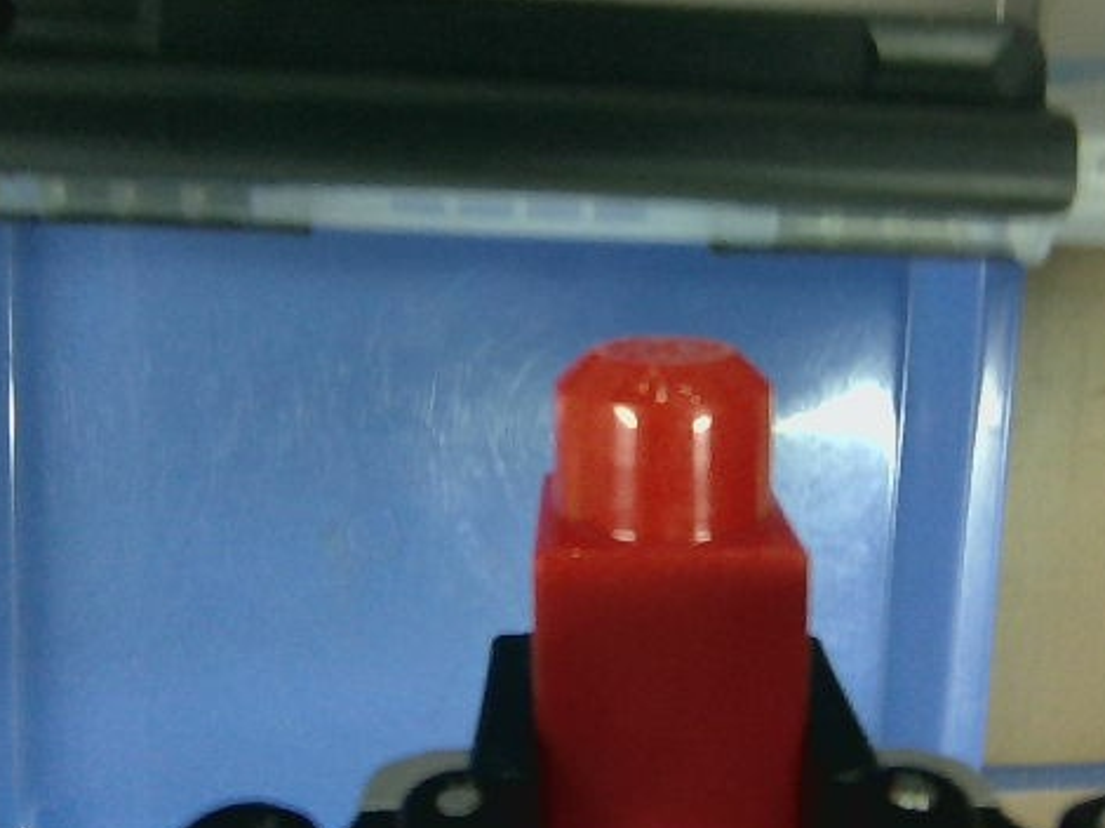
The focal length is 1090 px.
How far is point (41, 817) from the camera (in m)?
0.352
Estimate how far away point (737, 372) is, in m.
0.139
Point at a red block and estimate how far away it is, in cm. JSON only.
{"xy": [673, 659], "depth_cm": 12.8}
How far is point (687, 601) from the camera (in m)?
0.128
